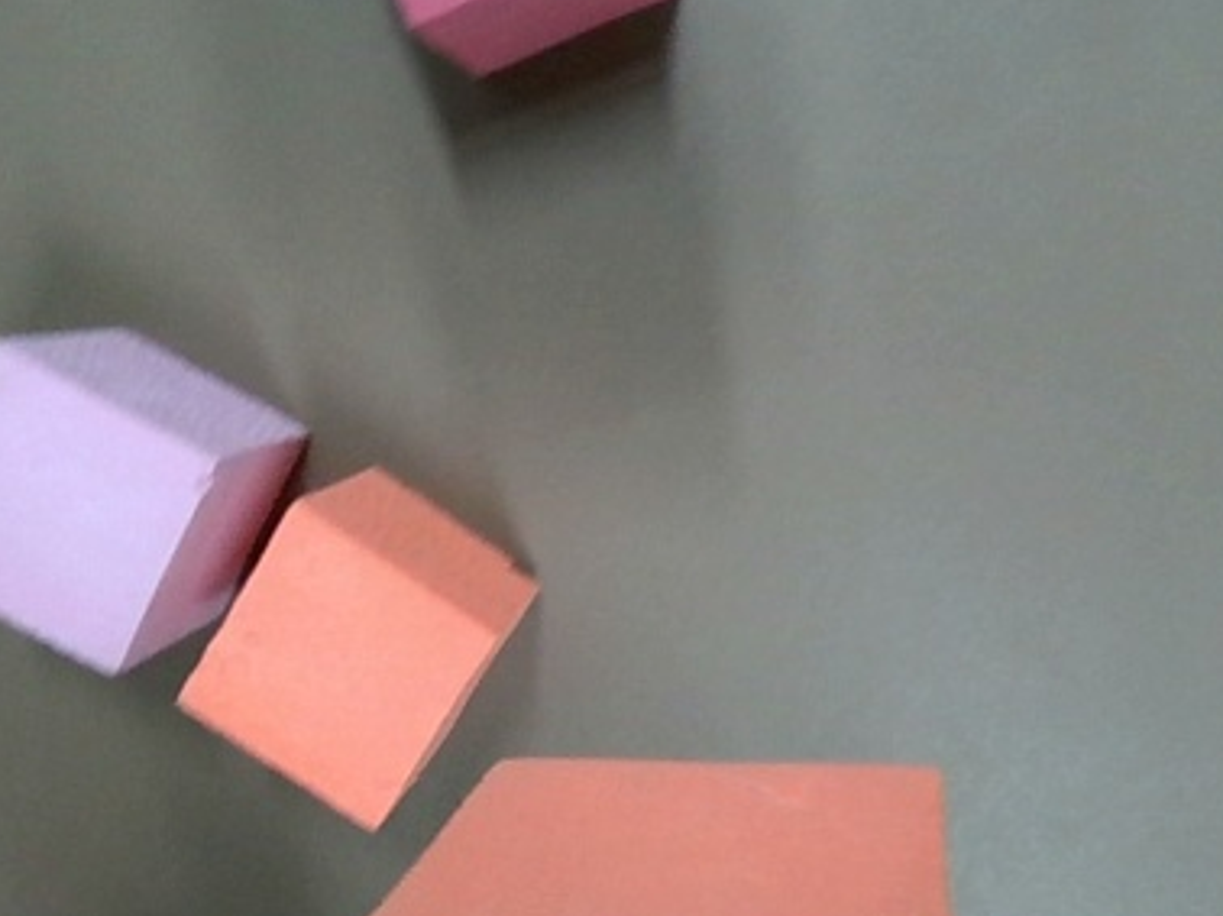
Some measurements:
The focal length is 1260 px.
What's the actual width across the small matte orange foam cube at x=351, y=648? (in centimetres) 6.0 centimetres.
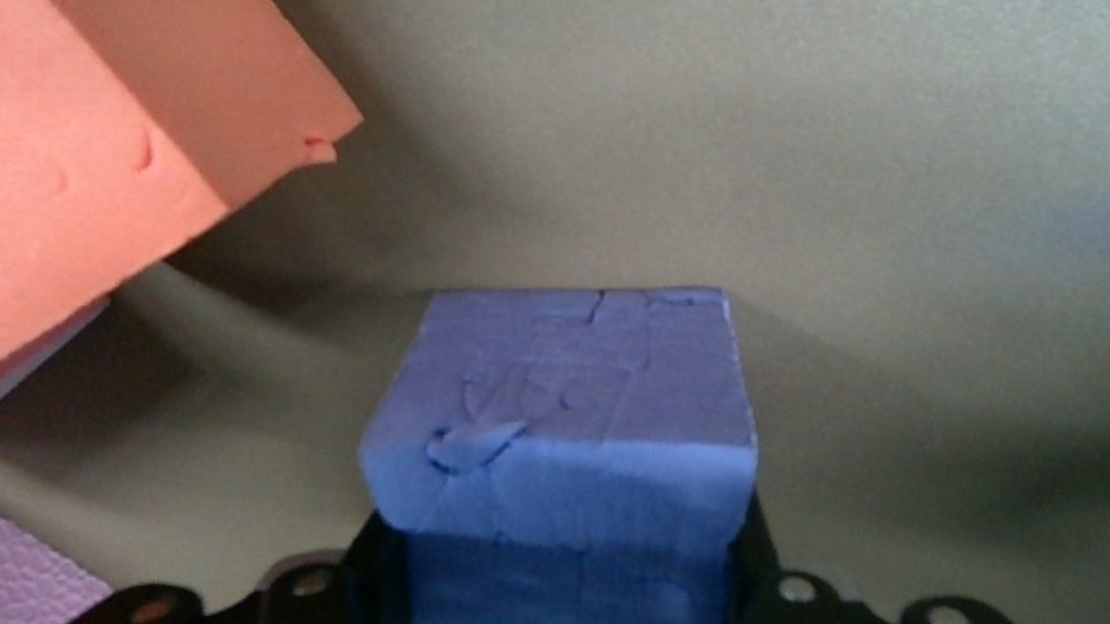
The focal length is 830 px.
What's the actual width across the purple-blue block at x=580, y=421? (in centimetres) 6.1 centimetres.
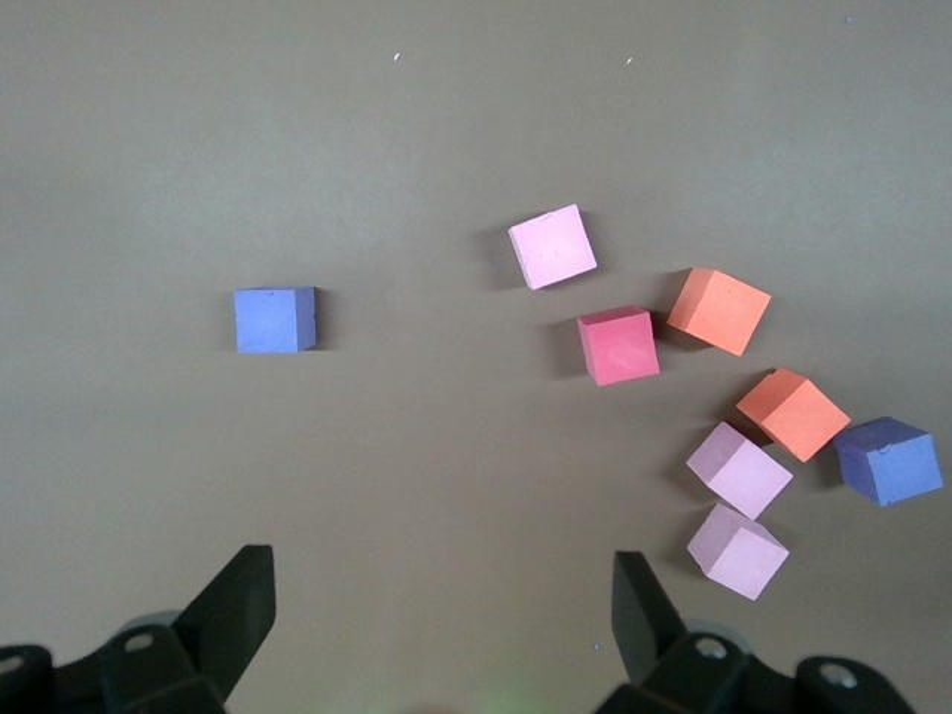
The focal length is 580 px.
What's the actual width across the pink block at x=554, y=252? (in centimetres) 6.5 centimetres.
